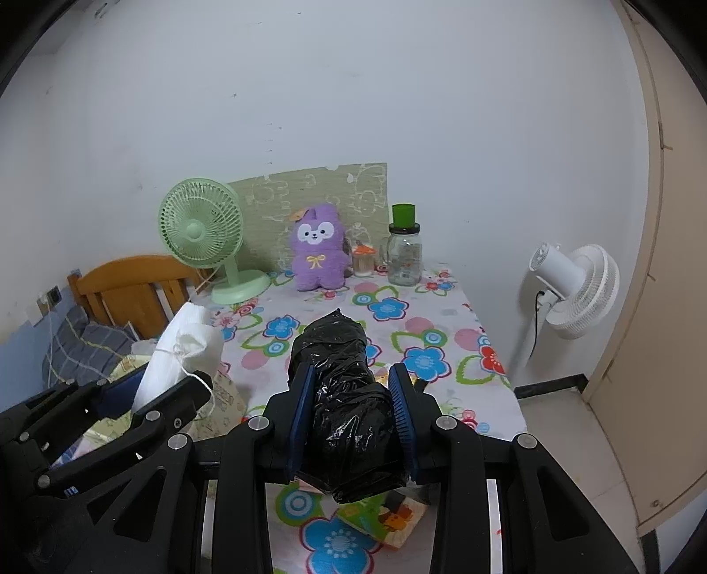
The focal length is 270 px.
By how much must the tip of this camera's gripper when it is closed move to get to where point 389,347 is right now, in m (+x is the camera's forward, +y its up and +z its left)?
(0.328, -0.040, -0.064)

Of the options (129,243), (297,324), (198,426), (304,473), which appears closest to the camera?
(304,473)

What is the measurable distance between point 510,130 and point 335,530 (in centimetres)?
91.2

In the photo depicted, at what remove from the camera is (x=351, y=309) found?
0.576 m

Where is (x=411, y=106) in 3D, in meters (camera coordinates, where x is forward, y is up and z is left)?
(0.550, 0.501, -0.152)

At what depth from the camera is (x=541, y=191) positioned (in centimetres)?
62.2

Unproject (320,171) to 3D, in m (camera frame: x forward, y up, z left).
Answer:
(0.655, 0.346, 0.081)

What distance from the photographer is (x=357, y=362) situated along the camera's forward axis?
0.436 feet

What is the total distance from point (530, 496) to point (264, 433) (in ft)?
0.257

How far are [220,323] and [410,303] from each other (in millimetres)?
427

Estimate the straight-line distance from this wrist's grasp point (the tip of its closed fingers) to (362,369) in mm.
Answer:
6

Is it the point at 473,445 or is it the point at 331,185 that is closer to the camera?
the point at 473,445

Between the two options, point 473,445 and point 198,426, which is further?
point 198,426

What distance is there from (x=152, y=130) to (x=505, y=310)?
1.329 meters

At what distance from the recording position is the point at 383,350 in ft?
1.489

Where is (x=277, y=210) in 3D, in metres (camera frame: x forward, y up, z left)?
(0.714, 0.257, 0.207)

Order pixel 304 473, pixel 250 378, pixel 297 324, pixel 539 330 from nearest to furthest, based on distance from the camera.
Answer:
pixel 304 473 → pixel 250 378 → pixel 297 324 → pixel 539 330

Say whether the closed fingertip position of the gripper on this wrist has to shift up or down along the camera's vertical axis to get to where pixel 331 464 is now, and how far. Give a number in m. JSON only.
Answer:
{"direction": "down", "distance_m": 0.023}

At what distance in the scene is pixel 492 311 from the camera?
2.750 feet

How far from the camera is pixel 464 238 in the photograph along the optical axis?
0.724 metres

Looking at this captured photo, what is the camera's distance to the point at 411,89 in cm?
52.5

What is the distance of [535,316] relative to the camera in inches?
26.48

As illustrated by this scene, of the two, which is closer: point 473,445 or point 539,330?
point 473,445

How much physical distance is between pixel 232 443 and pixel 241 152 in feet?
2.527

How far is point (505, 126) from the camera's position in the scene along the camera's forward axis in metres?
0.544

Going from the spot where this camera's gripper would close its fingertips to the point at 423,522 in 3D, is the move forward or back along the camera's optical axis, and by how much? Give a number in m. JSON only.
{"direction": "forward", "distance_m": 0.075}

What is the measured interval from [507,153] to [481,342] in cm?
54.7
